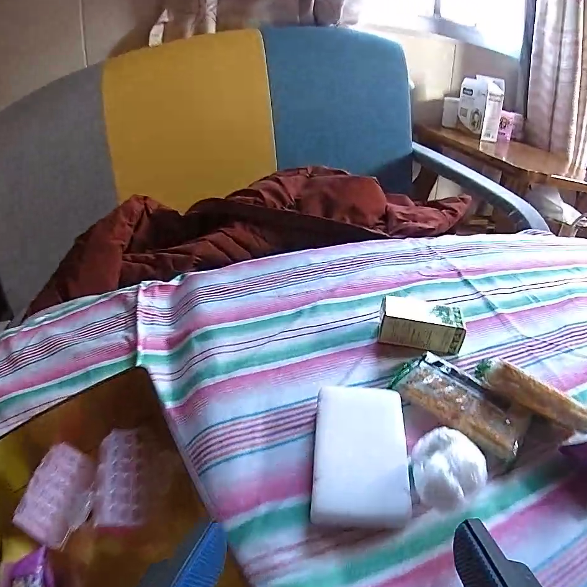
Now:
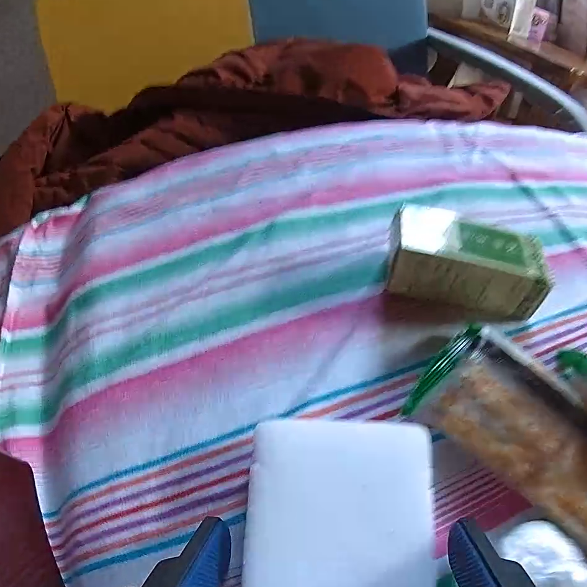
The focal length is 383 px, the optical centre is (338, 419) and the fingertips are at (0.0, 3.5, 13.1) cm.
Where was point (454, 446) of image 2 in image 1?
[415, 406]
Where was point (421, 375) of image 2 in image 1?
[396, 374]
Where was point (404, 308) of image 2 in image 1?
[388, 349]
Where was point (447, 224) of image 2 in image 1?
[414, 305]
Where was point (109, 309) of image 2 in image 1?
[223, 342]
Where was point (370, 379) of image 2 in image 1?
[371, 380]
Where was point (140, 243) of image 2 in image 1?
[236, 309]
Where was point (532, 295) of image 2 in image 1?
[456, 337]
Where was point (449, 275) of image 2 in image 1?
[410, 330]
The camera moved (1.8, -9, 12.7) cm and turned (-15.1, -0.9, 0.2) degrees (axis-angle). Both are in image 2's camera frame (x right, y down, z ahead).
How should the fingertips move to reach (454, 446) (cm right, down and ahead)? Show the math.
Match in image 1: (415, 406)
Lens distortion: small
Without the rotation = (415, 406) rotated by (15.1, 0.9, -0.2) degrees = (425, 301)
Disparity in y = 301 - 446 = -145 px
Pixels from centre = 301 - 419 = -118 px
Depth = (focal length * move down - pixels from centre * move ahead) / disparity = (383 * (-9) - (-118) * 12.7) / (-145) = (-3447 - (-1498.6)) / (-145) = -1948.4 / (-145) = 13.4 cm
Right of the camera ~ 4.2 cm
Down from the camera ~ 1.0 cm
From the fingertips = (right, down, depth) - fingertips = (4.2, 1.0, 13.4) - (0.0, 3.5, 13.1) = (4.2, -2.5, 0.3) cm
Would closing now pinch that exact spot? no
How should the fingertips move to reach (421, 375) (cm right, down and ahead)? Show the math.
Match in image 1: (396, 374)
Lens distortion: small
Without the rotation = (396, 374) rotated by (15.1, 0.9, -0.2) degrees = (406, 265)
Disparity in y = 265 - 375 = -110 px
Pixels from centre = 265 - 419 = -154 px
Depth = (focal length * move down - pixels from centre * move ahead) / disparity = (383 * (-9) - (-154) * 12.7) / (-110) = (-3447 - (-1955.8)) / (-110) = -1491.2 / (-110) = 13.6 cm
Right of the camera = (x - centre x) * depth / focal length = (421 - 338) * 13.6 / 383 = 2.9 cm
Down from the camera = (y - centre y) * depth / focal length = (375 - 419) * 13.6 / 383 = -1.6 cm
From the fingertips = (right, down, depth) - fingertips = (2.9, -1.6, 13.6) - (0.0, 3.5, 13.1) = (2.9, -5.1, 0.5) cm
Would closing now pinch that exact spot? no
